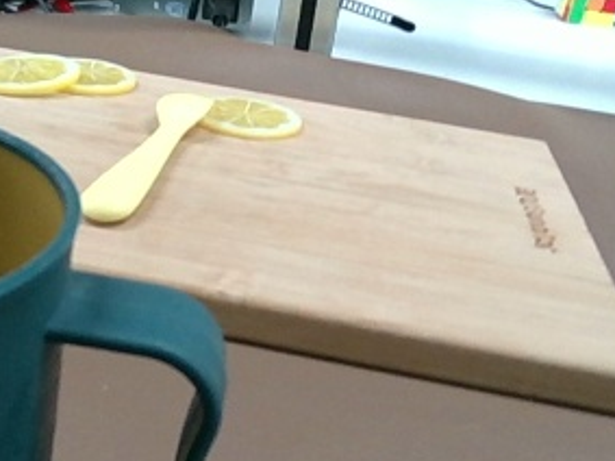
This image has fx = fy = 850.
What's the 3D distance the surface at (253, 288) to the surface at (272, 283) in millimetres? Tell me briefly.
Estimated: 8 mm.
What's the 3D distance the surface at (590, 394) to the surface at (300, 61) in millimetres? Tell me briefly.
Estimated: 338 mm.
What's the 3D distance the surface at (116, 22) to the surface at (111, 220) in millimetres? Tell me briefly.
Estimated: 350 mm.
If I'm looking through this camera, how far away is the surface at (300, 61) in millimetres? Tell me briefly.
Around 563 mm.
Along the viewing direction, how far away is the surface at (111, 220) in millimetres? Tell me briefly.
That's 313 mm.
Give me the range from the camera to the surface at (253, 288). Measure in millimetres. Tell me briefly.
I'd estimate 290 mm.
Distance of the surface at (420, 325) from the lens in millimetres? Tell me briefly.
I'd estimate 286 mm.
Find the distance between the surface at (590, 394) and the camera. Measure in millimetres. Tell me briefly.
Maybe 284 mm.
